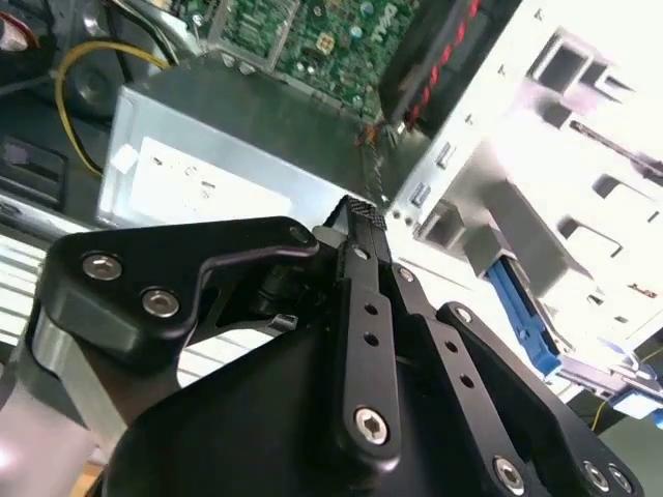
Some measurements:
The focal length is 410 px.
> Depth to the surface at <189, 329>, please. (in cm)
7.0 centimeters
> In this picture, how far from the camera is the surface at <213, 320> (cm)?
9.7 centimeters
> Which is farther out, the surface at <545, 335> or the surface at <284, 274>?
the surface at <545, 335>
